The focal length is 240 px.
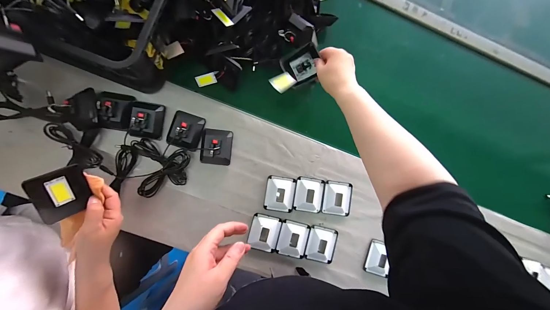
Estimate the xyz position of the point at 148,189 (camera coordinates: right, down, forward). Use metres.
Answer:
(-0.275, 0.076, 0.515)

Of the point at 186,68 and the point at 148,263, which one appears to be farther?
the point at 148,263

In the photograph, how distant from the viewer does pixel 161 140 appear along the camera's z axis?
0.536 m

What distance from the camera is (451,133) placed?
2.665 feet

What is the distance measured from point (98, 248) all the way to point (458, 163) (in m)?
1.034

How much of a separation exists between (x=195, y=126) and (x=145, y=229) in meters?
0.250

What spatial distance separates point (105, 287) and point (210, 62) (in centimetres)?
48.6

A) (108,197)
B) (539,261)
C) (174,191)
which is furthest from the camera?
(539,261)

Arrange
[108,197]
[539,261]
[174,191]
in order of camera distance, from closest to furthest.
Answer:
1. [108,197]
2. [174,191]
3. [539,261]

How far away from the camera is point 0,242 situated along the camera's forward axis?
396 millimetres

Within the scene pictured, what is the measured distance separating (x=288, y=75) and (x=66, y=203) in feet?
1.444

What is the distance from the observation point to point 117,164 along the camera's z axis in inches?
19.80

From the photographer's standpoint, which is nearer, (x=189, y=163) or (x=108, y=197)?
(x=108, y=197)

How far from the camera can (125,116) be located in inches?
20.12

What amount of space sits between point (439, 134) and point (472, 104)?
0.130m

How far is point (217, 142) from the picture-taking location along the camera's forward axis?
0.511 metres

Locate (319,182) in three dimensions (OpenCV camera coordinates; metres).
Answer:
(0.108, 0.066, 0.568)

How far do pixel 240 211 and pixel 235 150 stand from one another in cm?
14.1

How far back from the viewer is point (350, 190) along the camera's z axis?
577 millimetres

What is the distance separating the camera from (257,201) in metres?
0.549

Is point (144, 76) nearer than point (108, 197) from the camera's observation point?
No

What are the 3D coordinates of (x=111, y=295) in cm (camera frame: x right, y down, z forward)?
(-29.8, 25.6, 42.9)

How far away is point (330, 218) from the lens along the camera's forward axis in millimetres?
572
